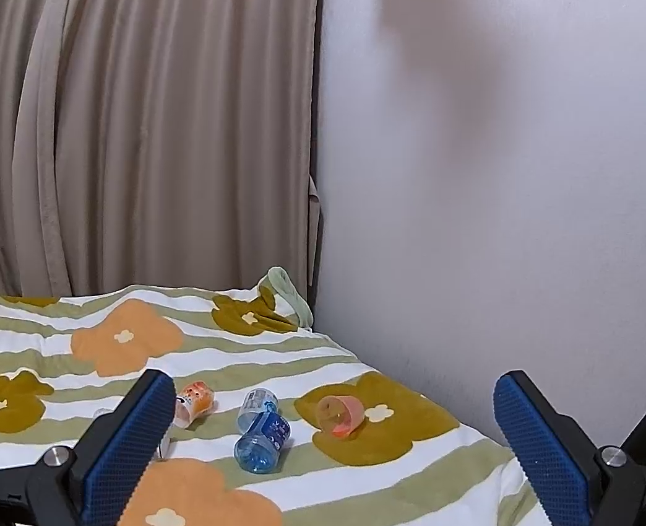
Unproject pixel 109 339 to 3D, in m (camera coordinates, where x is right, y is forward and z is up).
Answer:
(-0.510, 0.810, -0.179)

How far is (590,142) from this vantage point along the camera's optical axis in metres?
0.526

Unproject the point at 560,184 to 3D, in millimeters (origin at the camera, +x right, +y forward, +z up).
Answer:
(428, 594, 142)

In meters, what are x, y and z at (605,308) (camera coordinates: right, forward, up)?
(0.484, 0.533, -0.077)

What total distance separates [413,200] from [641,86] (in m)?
0.638

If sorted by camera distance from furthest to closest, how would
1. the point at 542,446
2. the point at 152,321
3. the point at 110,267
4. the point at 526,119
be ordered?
the point at 110,267 > the point at 152,321 > the point at 526,119 > the point at 542,446

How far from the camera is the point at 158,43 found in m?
1.050

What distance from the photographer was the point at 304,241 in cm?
143.4

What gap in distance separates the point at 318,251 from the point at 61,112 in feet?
3.441

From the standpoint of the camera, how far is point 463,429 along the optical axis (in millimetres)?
628

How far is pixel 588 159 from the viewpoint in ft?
1.757

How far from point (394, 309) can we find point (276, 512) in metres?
0.728

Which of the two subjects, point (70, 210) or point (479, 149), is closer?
point (479, 149)

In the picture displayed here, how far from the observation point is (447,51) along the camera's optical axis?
78.6 cm

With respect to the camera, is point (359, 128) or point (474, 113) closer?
point (474, 113)

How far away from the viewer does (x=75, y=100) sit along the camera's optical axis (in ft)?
3.096

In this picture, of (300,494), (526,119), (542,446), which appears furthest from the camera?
(526,119)

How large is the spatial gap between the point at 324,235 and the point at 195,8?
95.8 cm

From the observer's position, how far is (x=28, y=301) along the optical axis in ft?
2.828

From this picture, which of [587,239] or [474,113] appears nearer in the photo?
[587,239]

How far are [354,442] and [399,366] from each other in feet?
1.691

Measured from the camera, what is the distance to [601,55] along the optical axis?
18.26 inches

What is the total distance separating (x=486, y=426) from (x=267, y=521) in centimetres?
58.6
